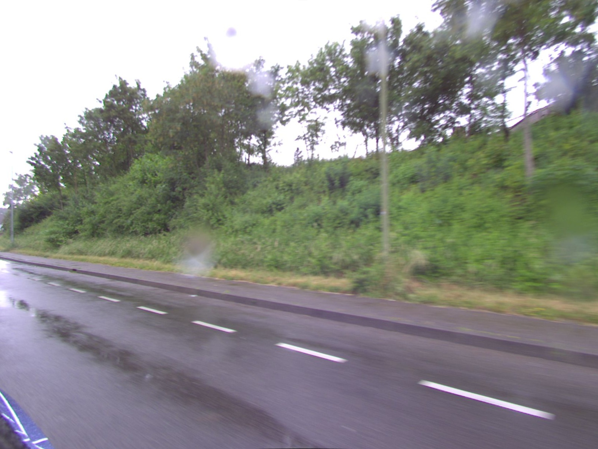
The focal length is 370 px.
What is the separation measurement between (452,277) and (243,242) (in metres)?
7.29

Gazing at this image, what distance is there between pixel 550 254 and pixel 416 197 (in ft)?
13.6

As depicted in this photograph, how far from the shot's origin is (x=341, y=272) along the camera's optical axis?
9.16 m

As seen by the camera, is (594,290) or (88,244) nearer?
(594,290)

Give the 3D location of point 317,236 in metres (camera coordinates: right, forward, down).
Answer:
(0.58, 11.31, 0.35)

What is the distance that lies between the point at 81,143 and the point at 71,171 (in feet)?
23.6

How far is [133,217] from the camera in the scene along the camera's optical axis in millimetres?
19653

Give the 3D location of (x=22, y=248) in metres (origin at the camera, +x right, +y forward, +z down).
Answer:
(-22.52, 30.84, 1.91)

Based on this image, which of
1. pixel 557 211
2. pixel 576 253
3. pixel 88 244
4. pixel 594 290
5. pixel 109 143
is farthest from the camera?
pixel 109 143

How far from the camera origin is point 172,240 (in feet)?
52.7

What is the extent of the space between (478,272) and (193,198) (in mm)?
15225

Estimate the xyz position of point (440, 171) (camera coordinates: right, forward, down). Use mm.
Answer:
(4256, 11169, -1535)

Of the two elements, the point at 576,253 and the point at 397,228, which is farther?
the point at 397,228

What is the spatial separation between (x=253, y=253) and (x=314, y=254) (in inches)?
88.6

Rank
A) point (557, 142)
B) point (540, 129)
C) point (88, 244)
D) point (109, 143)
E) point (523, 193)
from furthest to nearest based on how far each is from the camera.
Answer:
point (109, 143)
point (88, 244)
point (540, 129)
point (557, 142)
point (523, 193)

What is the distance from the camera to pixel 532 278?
21.9 ft

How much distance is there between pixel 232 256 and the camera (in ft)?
38.7

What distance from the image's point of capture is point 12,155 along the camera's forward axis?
105 ft

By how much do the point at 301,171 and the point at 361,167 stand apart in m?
4.49

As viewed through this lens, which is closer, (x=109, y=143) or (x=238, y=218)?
(x=238, y=218)

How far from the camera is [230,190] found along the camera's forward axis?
17.5 metres

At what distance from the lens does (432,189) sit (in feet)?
36.9

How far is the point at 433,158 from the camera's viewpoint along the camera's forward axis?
13.8 metres
